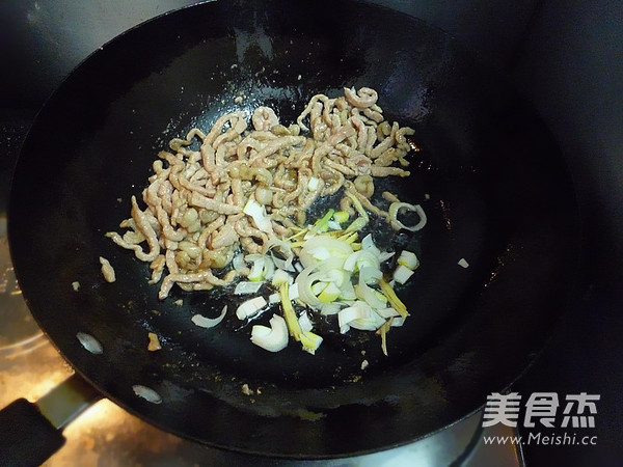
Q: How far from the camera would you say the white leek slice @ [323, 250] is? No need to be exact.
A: 37 centimeters
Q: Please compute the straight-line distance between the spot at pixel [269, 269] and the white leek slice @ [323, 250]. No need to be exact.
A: 3 centimeters
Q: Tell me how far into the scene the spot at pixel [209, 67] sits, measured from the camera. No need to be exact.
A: 41 centimeters
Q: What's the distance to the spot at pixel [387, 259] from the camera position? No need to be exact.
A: 38 centimeters
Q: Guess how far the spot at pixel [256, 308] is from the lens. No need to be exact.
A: 36 centimeters
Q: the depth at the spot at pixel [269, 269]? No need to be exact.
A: 38 centimeters
